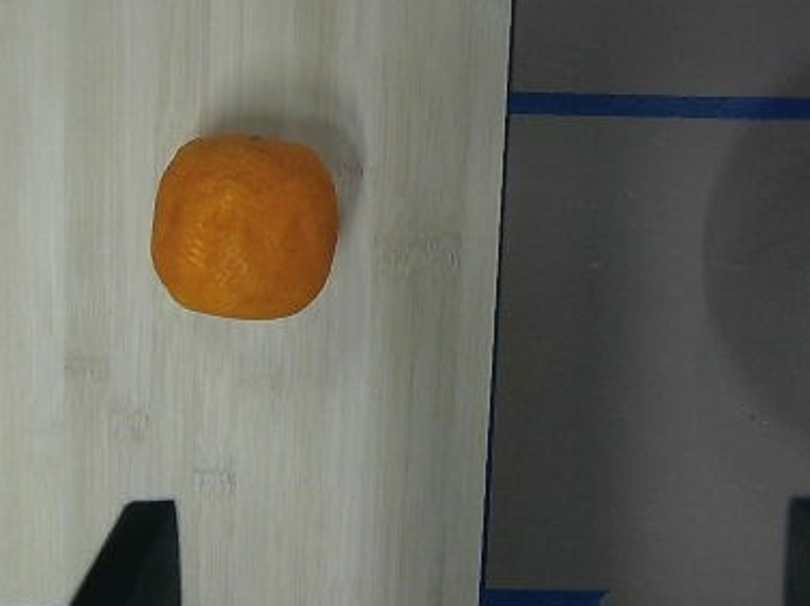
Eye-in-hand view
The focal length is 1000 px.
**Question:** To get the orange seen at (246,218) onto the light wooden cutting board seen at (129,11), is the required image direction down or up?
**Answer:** up

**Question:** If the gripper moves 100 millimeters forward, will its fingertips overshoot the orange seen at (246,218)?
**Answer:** No.

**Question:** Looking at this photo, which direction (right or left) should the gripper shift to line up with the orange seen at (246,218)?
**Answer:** left

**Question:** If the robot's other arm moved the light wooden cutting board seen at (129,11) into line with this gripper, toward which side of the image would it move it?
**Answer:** right

